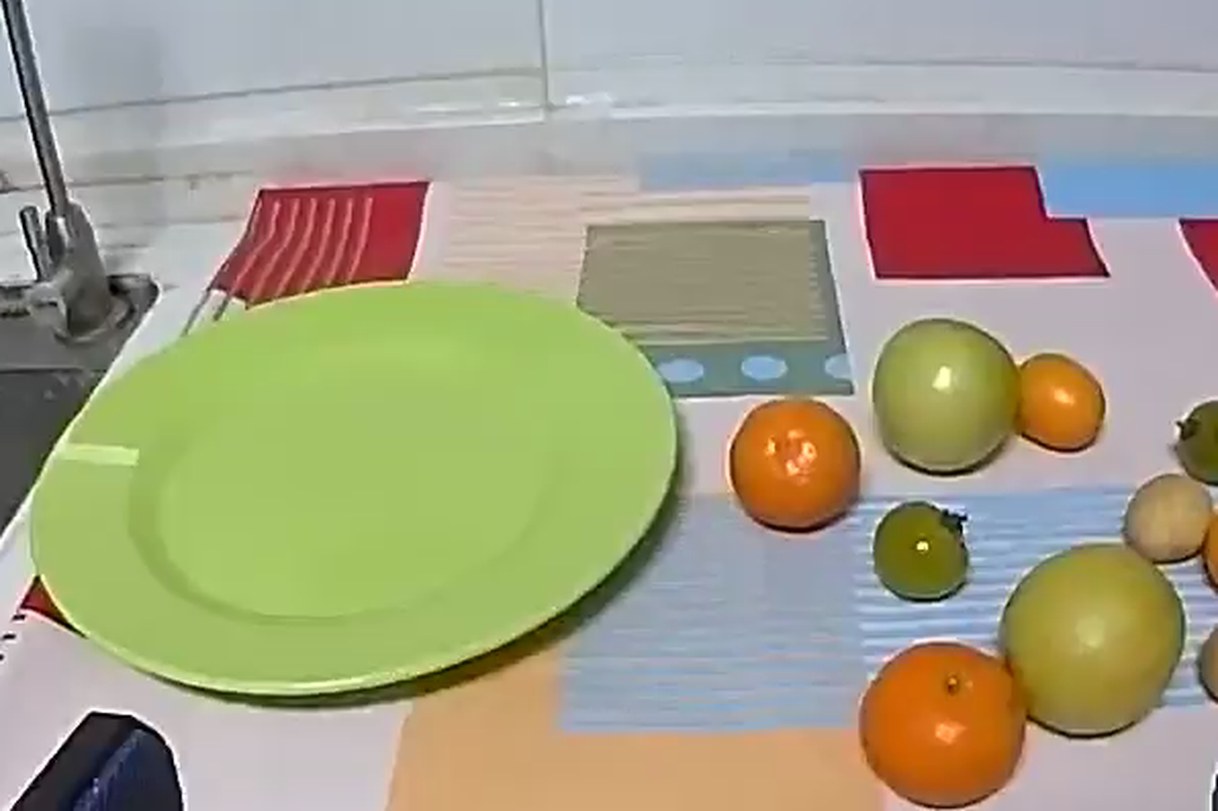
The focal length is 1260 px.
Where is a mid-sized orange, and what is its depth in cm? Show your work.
Pixel: (793, 462)
Endpoints: (793, 399), (793, 532)
Size in pixels = 532 - 399 = 133 px
True size ≈ 4.2 cm
Distance = focal length × true size / size in pixels = 1260 × 4.2 / 133 = 39.8 cm
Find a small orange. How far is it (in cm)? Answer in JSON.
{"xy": [1059, 401], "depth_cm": 42.2}
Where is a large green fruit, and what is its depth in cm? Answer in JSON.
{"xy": [1090, 636], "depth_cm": 30.5}
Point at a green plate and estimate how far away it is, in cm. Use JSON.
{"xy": [354, 483], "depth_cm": 42.1}
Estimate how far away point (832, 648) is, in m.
0.356
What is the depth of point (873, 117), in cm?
59.3
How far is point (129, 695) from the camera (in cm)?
33.4
